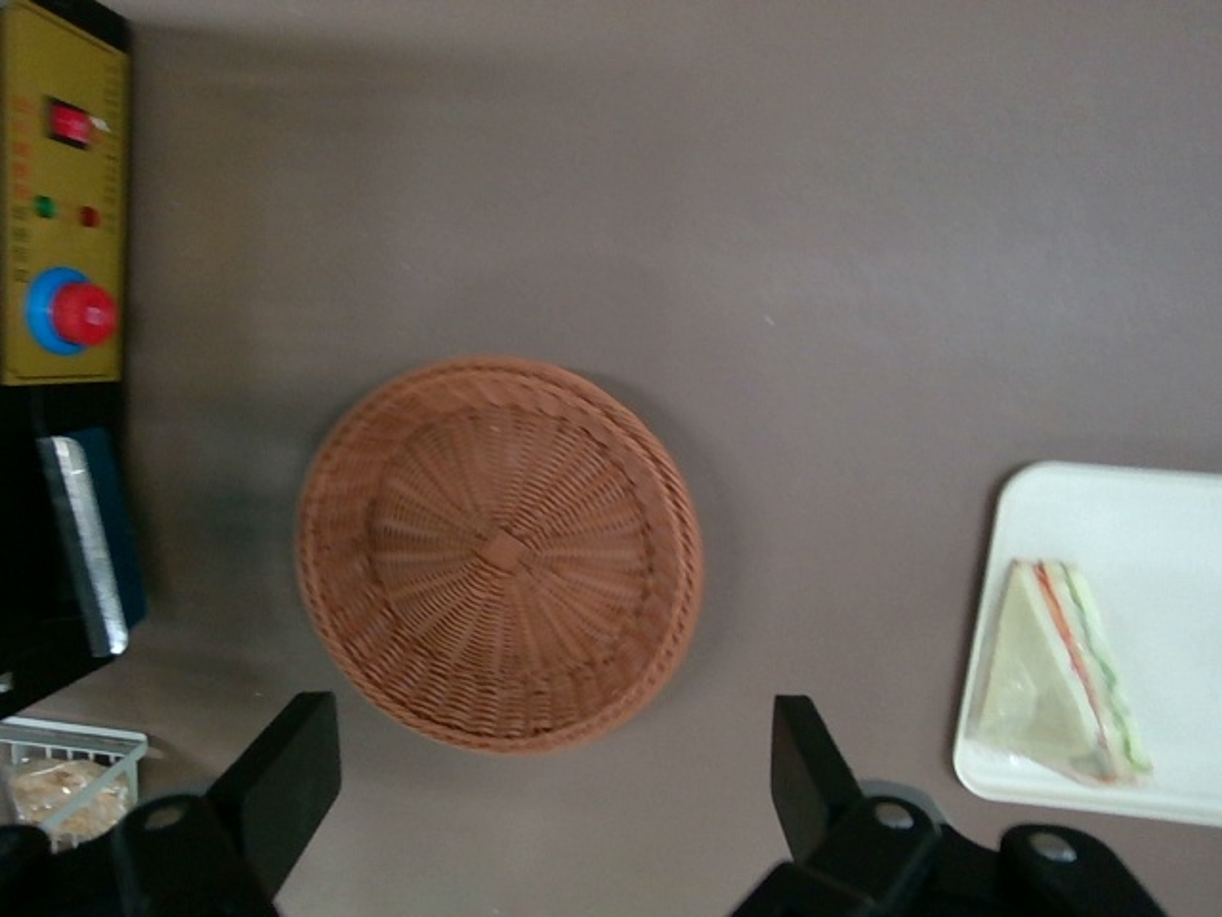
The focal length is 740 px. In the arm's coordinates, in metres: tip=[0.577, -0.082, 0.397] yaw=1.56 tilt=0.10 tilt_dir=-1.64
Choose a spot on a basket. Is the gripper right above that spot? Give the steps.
Basket: pixel (503, 558)
Where the gripper would land: (647, 466)
Gap right in the picture ≈ -0.113 m
Gap up in the picture ≈ -0.079 m
Picture right, in the arm's axes = (cos(yaw), sin(yaw)) = (cos(1.56), sin(1.56)) = (0.011, 1.000)
Picture up, in the arm's axes = (-sin(yaw), cos(yaw)) = (-1.000, 0.011)
Move = gap right · picture right + gap up · picture up = -0.113 · (0.011, 1.000) + (-0.079) · (-1.000, 0.011) = (0.078, -0.114) m
Goal = tip + move = (0.577, -0.082) + (0.078, -0.114) = (0.655, -0.196) m
Length of the move = √(0.078² + (-0.114)²) = 0.138 m
Lined up (within 0.02 m)? 0.138 ≥ 0.02, so no
